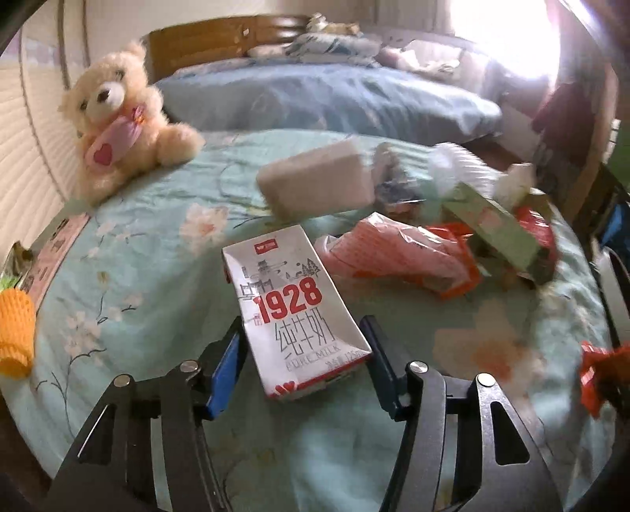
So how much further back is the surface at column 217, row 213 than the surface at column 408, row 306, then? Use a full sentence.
Relative to the camera, the surface at column 217, row 213 is deeper than the surface at column 408, row 306 by 2.5 inches.
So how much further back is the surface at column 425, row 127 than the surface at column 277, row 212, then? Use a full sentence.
Relative to the camera, the surface at column 425, row 127 is deeper than the surface at column 277, row 212 by 15.4 inches.
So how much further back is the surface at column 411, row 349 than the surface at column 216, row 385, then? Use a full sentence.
Relative to the camera, the surface at column 411, row 349 is deeper than the surface at column 216, row 385 by 2.2 inches.
